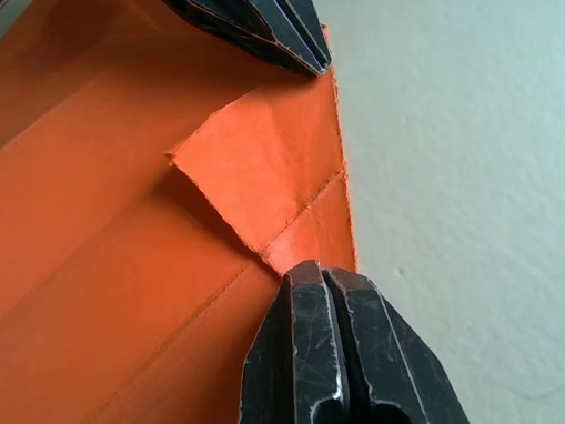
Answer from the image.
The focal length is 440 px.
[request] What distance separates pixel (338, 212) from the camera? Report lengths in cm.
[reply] 11.1cm
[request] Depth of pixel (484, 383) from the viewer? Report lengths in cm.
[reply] 9.0cm
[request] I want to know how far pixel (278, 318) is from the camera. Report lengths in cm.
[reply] 7.5cm
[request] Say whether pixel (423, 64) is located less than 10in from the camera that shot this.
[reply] yes
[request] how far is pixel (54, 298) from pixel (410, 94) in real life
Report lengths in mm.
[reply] 108mm
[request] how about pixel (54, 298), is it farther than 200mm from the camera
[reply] no
